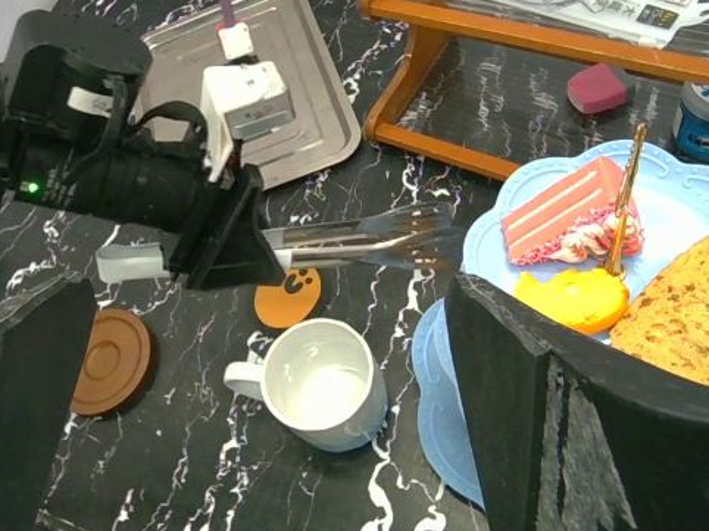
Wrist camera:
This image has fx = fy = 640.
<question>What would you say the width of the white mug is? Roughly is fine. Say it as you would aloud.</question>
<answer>eleven centimetres</answer>
